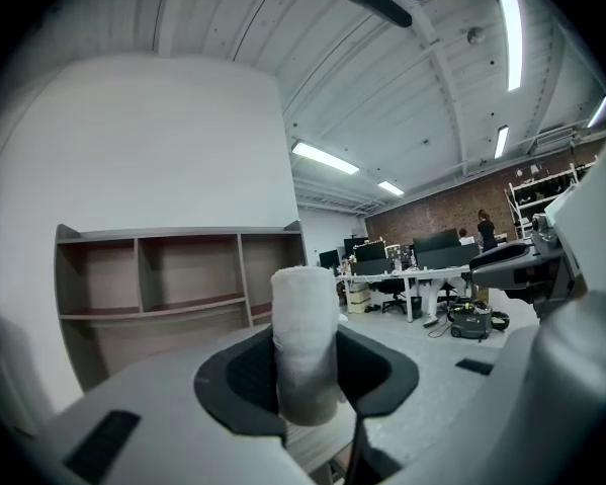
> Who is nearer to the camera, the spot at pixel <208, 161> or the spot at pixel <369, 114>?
The spot at pixel <208, 161>
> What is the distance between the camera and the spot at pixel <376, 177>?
341.6 centimeters
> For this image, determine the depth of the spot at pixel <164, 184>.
45.5 centimeters
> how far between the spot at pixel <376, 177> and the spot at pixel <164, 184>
402.1 centimeters
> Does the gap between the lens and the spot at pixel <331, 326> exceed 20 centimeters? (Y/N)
N
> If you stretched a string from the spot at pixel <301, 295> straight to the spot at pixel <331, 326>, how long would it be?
2.6 centimeters
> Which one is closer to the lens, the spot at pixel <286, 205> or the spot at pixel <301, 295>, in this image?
The spot at pixel <301, 295>
